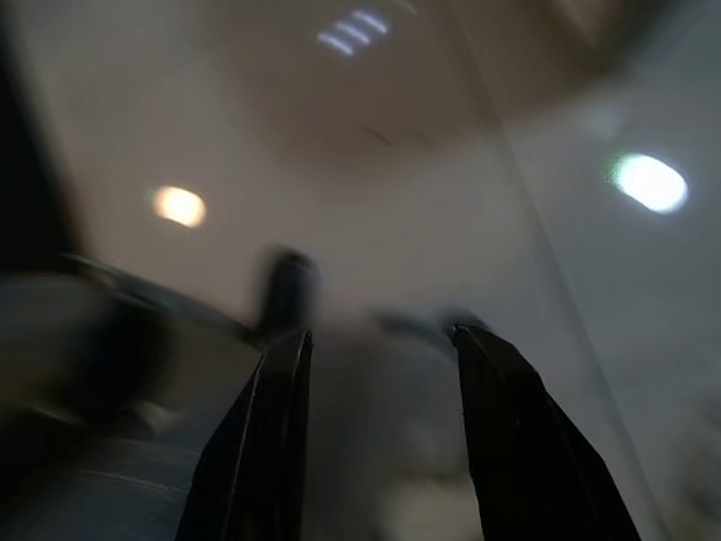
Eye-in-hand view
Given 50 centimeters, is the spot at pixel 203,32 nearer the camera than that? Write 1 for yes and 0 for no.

0

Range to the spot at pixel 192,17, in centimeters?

74.5 centimeters

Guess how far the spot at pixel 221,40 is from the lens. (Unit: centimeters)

74.3 centimeters

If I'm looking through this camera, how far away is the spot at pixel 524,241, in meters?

0.596 meters

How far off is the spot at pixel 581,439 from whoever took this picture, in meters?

0.084 meters

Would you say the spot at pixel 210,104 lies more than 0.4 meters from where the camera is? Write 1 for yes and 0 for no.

1

